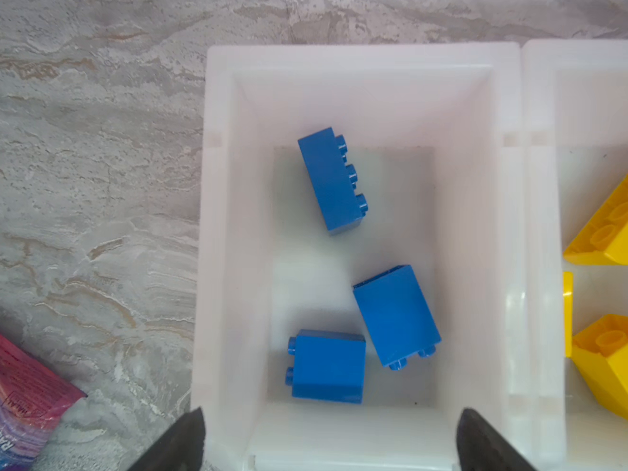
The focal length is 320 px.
1. Which side of the yellow lego at column 626, row 234 needs a block so the blue lego at column 401, row 327 can't slide sideways into it, left or right, from the camera's view?
Left.
2. If you pan a magnifier upward starting at the photo's bottom edge, which of the small blue brick at column 325, row 375 or the yellow lego at column 626, row 234 does it pass over first?
The small blue brick.
3. If the yellow lego at column 626, row 234 tows the blue lego at column 401, row 327 behind it, which way is the pair heading in the image, right or left?
Right.
4. Reading the image from its top edge downward, does the yellow lego at column 626, row 234 come before the blue lego at column 401, row 327?
Yes.
